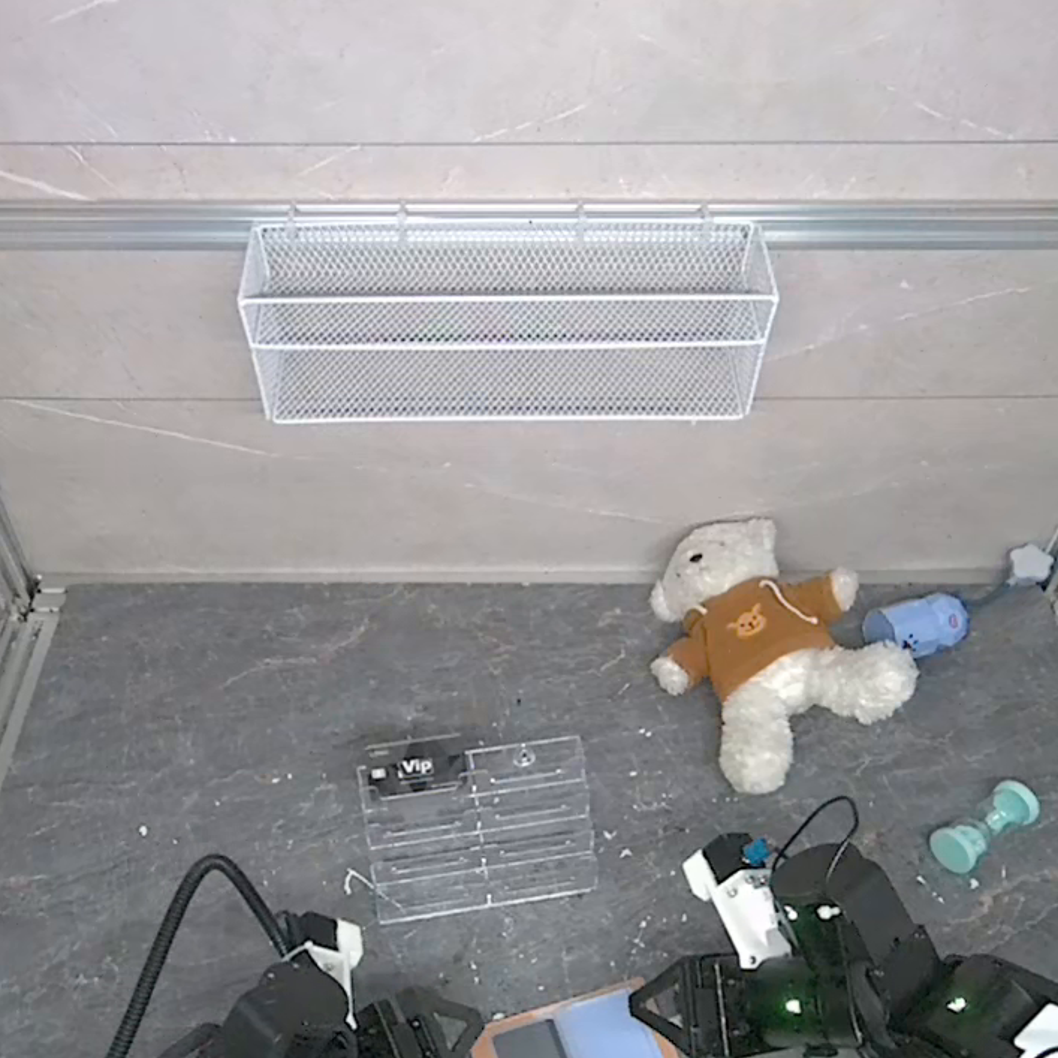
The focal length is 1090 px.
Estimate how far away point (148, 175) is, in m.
0.91
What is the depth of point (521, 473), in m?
1.16
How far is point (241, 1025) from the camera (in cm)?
61.9
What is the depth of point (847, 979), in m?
0.63
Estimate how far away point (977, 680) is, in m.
1.14
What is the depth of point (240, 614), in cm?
120.6
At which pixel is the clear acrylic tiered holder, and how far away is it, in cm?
(478, 823), 96.9 cm
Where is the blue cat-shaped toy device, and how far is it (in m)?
(928, 627), 1.133 m
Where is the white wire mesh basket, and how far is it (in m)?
(401, 306), 0.923 m
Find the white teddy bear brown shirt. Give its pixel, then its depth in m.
(763, 644), 1.053 m
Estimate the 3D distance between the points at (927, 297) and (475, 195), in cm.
42.6
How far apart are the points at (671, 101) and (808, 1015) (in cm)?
69.6
